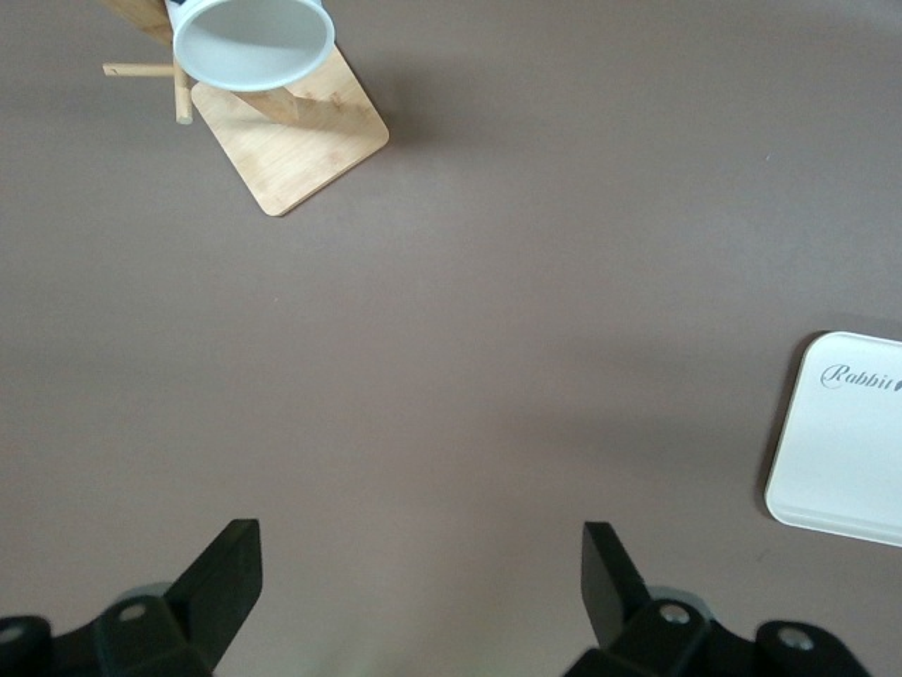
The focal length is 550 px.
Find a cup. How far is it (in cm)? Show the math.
Location: (250, 41)
Endpoints: (174, 46), (333, 46)
Span in the image = 333 − 174 = 159 px
Actual span ≈ 9.3 cm
Depth = focal length × actual span ÷ span in the image = 550 × 9.3 ÷ 159 = 32.2 cm
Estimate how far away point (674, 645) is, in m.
0.095
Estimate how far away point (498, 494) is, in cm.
62.9
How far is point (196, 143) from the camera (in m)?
0.592
